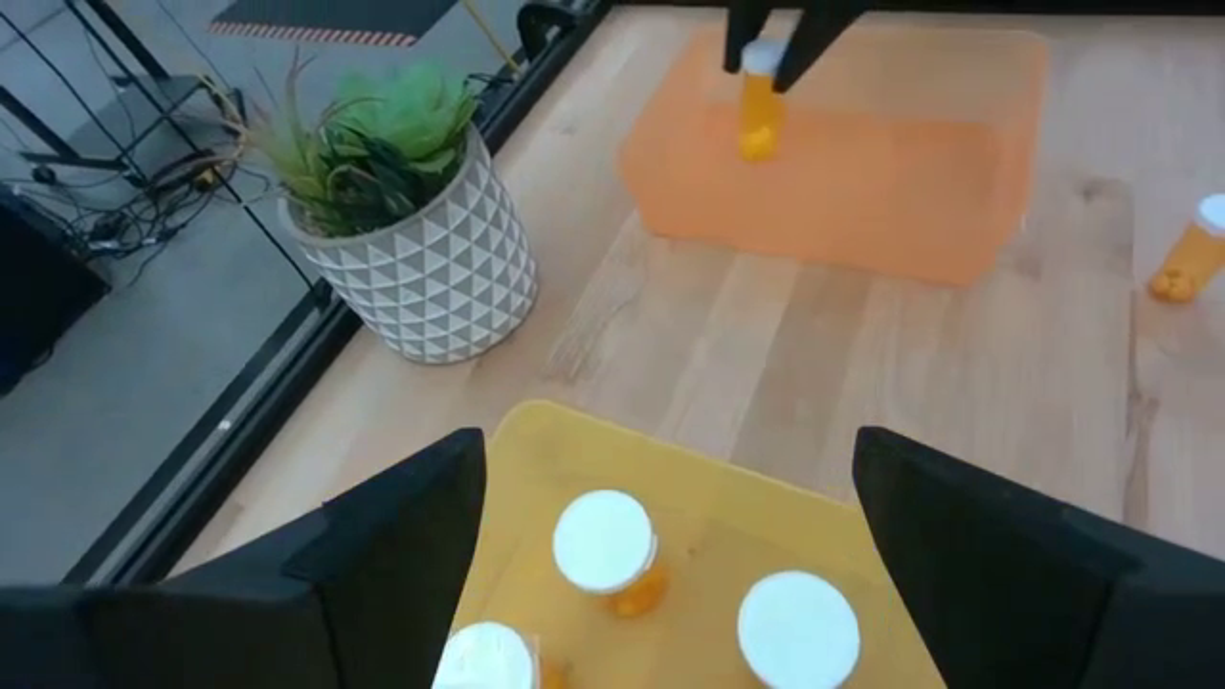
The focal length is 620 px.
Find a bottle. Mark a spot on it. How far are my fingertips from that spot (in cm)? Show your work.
Where the fingertips would meet: pixel (674, 458), depth ≈ 11.0 cm
Bottle: pixel (605, 542), depth ≈ 26.9 cm
Ahead = object depth - fingertip depth = 26.9 - 11.0 = 15.9 cm
Right of the fingertips ≈ -1.5 cm
Down from the fingertips ≈ 6.4 cm
Distance = √(ahead² + right² + down²) = √(15.9² + (-1.5)² + 6.4²) = 17.2 cm
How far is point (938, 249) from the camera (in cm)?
37.1
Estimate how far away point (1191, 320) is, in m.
0.34
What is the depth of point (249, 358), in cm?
187.3
